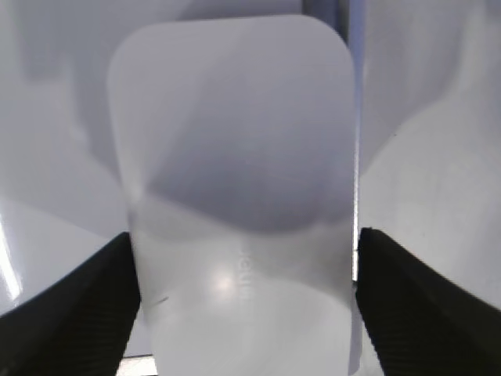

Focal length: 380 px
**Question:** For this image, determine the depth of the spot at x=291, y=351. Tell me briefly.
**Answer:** Around 4.8 inches.

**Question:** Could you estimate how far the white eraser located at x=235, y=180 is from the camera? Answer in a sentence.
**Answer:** It's 4.0 inches away.

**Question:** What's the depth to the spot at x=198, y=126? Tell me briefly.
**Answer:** About 3.9 inches.

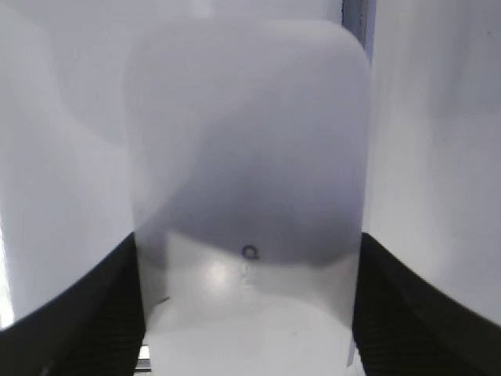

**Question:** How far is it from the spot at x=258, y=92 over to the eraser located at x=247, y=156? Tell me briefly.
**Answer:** 0.7 inches or so.

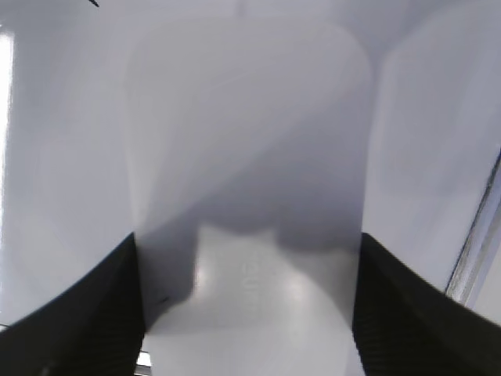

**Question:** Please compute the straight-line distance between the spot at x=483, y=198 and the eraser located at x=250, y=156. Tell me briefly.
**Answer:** Just about 7.3 inches.

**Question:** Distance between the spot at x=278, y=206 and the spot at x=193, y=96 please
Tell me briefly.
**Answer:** Roughly 1.4 inches in a straight line.

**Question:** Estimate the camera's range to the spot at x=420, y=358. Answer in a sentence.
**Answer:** I'd say 2.8 inches.

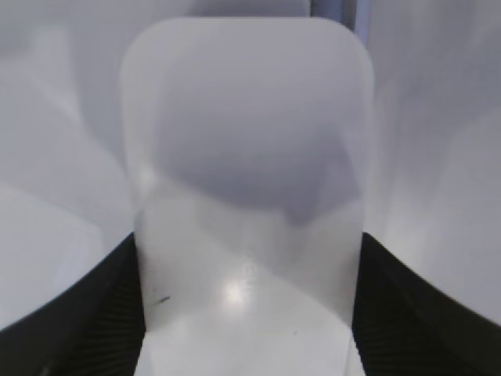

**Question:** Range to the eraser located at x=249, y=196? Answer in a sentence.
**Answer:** It's about 4.1 inches away.

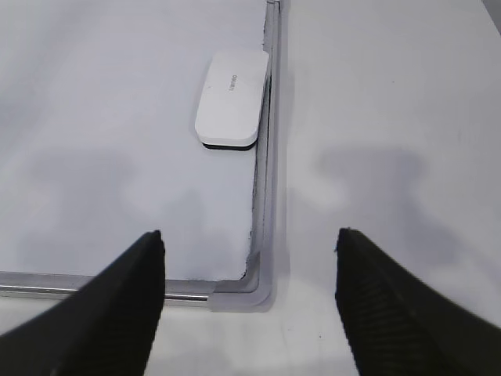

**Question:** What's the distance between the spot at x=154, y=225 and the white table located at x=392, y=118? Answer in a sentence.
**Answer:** It's about 10.5 inches.

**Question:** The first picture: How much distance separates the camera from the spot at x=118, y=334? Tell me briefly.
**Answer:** About 4.0 inches.

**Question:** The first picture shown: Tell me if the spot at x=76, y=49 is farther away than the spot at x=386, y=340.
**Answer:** Yes.

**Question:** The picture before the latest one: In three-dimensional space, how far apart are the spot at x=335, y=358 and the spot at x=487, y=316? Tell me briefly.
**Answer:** Best guess: 4.9 inches.

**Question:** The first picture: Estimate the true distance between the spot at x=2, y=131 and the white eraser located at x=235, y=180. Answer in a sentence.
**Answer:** I get 3.5 inches.

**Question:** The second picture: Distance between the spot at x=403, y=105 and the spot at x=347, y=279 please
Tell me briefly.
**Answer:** About 6.5 inches apart.

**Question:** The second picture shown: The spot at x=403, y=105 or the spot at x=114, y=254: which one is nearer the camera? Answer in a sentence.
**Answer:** It's the spot at x=114, y=254.

